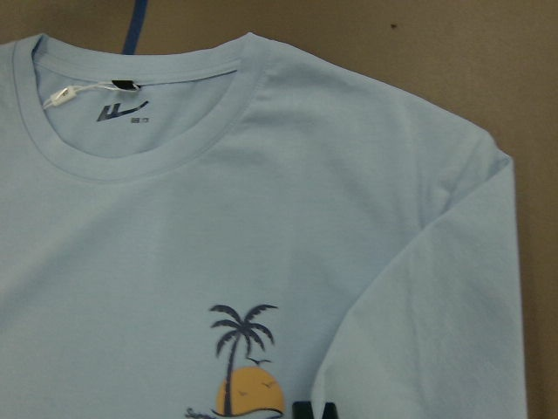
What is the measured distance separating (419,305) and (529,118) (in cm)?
13.4

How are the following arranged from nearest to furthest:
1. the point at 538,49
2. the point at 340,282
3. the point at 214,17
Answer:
the point at 340,282
the point at 538,49
the point at 214,17

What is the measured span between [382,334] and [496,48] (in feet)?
0.640

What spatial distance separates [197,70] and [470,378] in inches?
9.87

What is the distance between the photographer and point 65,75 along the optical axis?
0.293 m

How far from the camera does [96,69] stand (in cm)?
29.1

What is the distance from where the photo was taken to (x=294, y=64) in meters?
0.272

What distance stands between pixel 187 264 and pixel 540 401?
20.6 cm

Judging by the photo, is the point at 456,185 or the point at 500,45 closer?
the point at 456,185

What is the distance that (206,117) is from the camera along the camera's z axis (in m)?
0.271

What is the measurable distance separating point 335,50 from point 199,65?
0.094m

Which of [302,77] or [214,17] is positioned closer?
[302,77]

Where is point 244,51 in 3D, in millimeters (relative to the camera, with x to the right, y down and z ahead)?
(-25, -109, 279)

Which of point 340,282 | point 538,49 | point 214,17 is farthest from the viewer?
point 214,17

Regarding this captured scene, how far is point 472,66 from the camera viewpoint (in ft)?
0.845

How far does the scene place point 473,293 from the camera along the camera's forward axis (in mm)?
214

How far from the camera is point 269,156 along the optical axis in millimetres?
258

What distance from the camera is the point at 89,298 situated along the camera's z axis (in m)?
0.248

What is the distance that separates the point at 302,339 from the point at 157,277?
9.5 cm

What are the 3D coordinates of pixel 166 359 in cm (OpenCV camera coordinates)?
(-6.5, 8.7, 23.3)

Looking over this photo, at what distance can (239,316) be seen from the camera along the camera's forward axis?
23.4cm

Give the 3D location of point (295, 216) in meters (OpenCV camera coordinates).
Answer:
(0.009, 0.005, 0.246)

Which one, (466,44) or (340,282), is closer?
(340,282)
